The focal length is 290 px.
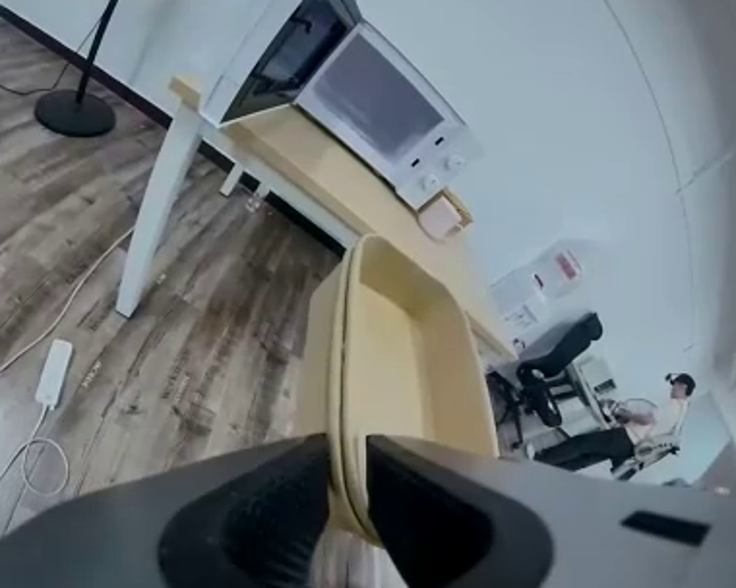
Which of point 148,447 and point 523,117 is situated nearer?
point 148,447

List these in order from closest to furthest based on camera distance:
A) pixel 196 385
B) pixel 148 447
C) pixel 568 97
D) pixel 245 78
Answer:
pixel 245 78 < pixel 148 447 < pixel 196 385 < pixel 568 97

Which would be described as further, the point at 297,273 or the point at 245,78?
the point at 297,273

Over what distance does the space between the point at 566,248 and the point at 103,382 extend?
8.495 feet

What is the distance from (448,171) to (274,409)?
1024 mm

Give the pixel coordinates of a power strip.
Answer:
[55, 370]

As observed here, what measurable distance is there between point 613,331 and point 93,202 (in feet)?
13.351

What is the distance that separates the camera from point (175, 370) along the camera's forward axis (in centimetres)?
85.2

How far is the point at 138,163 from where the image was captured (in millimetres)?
1163

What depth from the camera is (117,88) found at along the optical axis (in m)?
1.231

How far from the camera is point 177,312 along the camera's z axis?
966 millimetres

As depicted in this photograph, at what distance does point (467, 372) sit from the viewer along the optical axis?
0.198 m

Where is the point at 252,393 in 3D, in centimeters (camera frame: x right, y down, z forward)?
(-43.3, 38.1, 102.9)

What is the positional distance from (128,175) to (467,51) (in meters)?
1.771

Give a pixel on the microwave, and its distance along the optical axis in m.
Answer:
[380,111], 0.671 m

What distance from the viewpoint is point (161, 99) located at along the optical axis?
1349mm

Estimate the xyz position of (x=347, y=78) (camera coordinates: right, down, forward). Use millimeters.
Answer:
(-44, -525, 612)

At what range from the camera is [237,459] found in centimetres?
8.0

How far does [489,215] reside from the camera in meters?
1.779
